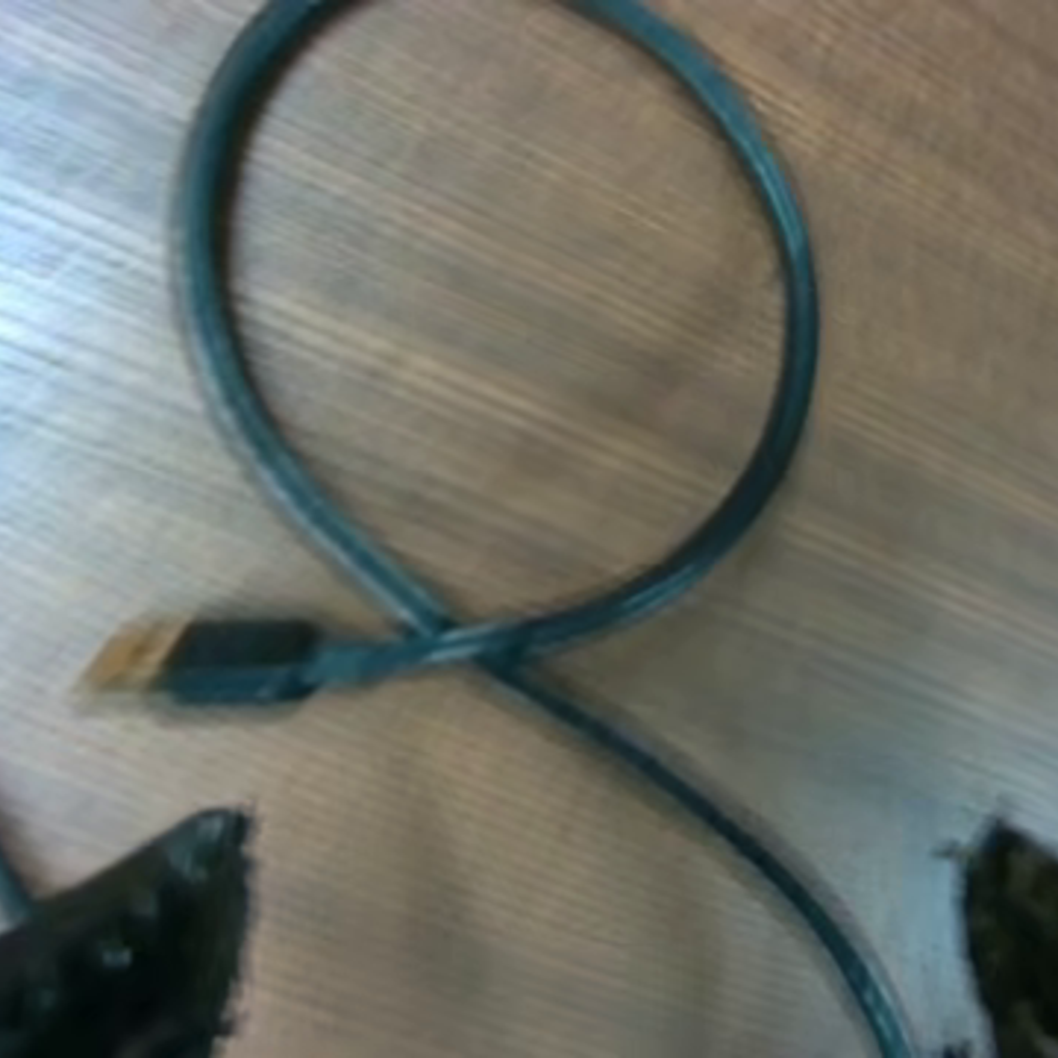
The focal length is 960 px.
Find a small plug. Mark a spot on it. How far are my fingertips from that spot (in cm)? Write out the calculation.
Where the fingertips would meet: at (612, 869), depth ≈ 9.5 cm
Small plug: at (213, 662), depth ≈ 12.9 cm
Ahead = object depth - fingertip depth = 12.9 - 9.5 = 3.4 cm
Right of the fingertips ≈ -5.5 cm
Down from the fingertips ≈ -1.6 cm
Total distance = √(ahead² + right² + down²) = √(3.4² + (-5.5)² + (-1.6)²) = 6.7 cm
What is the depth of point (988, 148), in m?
0.172
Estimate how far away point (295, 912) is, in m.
0.145
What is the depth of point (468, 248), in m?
0.149
